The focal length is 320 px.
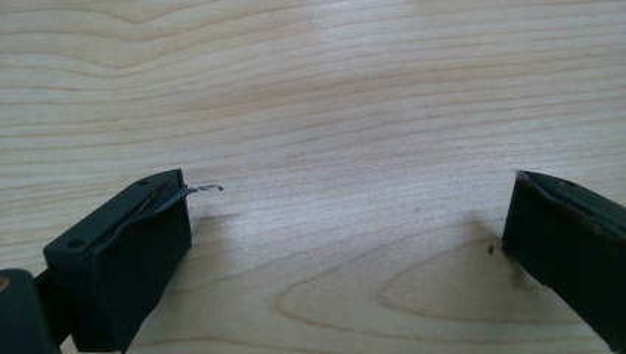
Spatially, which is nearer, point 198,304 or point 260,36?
point 198,304

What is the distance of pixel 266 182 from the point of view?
11.0 cm

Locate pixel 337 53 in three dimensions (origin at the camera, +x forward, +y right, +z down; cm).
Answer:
(13.1, 1.0, -5.1)

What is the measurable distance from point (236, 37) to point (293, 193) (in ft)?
0.25

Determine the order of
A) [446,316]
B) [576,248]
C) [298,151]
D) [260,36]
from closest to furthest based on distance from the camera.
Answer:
[576,248] → [446,316] → [298,151] → [260,36]

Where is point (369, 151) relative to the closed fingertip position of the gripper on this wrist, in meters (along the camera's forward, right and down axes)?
(0.002, 0.010, -0.011)

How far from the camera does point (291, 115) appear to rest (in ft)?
0.40

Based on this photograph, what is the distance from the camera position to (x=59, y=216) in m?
0.11

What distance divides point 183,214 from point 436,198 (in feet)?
0.26

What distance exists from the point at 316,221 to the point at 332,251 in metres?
0.01

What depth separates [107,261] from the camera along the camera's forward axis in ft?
0.19

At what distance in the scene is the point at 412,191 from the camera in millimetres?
108

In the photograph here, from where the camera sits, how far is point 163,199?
0.08 meters

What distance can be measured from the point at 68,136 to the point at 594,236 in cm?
15.9

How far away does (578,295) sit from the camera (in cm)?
6.7

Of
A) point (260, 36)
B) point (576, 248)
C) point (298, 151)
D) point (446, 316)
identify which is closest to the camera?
point (576, 248)

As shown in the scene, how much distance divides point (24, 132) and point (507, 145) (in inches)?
7.03

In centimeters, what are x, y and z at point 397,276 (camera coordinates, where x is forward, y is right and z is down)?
(9.7, 2.6, 3.0)

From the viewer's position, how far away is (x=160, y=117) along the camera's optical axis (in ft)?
0.40

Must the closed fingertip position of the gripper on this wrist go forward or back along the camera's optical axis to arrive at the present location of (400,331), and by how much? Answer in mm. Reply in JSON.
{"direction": "back", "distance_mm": 20}

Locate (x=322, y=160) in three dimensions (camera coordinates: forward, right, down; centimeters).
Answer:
(11.3, 0.3, -0.6)

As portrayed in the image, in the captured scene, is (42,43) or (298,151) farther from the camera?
(42,43)

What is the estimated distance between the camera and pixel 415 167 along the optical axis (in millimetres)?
111

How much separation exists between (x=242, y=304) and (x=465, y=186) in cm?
8.1

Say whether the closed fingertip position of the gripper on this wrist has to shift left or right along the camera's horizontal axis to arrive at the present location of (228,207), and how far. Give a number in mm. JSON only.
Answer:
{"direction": "left", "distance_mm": 38}

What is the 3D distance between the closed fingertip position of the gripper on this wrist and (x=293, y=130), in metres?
0.03

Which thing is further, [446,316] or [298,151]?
[298,151]
